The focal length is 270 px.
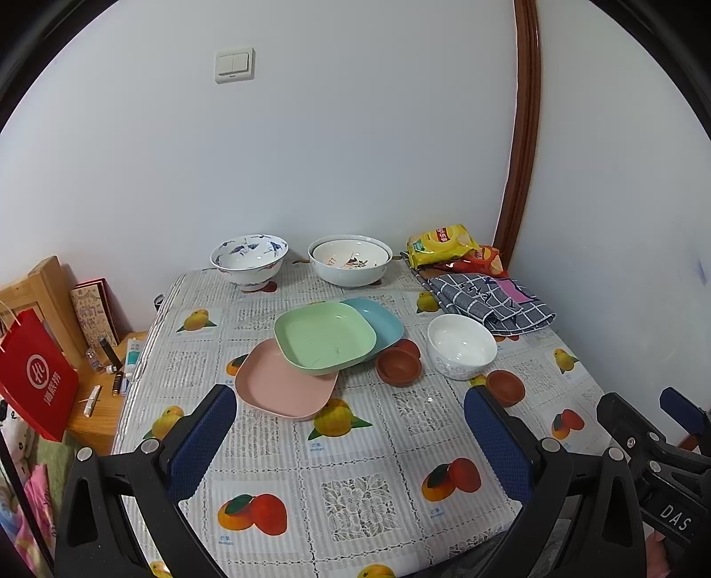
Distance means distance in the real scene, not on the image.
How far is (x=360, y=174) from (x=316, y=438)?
1.924 feet

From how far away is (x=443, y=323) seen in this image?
0.455 meters

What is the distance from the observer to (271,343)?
428 millimetres

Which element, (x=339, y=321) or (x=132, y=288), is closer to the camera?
(x=339, y=321)

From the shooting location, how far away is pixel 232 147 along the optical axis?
1.677 ft

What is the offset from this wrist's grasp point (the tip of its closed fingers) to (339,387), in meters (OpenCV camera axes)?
(-0.017, 0.081, 0.265)

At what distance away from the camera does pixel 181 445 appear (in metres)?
0.065

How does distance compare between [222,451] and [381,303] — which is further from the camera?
[381,303]

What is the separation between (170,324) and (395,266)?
0.563 m

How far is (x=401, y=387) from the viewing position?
40.2 cm

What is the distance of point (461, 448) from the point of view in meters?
0.314

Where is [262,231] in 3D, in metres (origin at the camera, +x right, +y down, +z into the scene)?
(-0.223, -0.197, 0.649)

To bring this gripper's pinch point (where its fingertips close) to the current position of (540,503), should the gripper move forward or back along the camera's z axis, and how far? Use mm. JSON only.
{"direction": "back", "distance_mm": 88}

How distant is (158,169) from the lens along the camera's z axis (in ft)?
1.577

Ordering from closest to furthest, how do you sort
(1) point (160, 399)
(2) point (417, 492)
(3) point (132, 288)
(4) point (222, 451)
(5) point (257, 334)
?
(2) point (417, 492)
(4) point (222, 451)
(1) point (160, 399)
(5) point (257, 334)
(3) point (132, 288)

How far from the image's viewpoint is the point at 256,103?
1.512 feet

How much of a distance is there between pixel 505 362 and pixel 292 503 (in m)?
0.425

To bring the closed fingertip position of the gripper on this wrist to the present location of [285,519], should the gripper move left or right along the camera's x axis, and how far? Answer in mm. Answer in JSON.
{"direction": "left", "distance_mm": 72}

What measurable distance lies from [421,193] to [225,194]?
50.9cm

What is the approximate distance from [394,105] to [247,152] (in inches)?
14.65

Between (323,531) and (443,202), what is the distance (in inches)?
31.06

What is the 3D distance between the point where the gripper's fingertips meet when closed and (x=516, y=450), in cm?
8.4

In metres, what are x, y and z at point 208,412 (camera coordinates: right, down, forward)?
(-0.050, 0.037, 0.083)

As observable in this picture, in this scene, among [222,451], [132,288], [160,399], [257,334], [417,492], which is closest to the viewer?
[417,492]

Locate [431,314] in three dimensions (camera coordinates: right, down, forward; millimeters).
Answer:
(168, 11, 553)

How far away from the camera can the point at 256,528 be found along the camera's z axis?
0.217 metres

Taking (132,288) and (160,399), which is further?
(132,288)
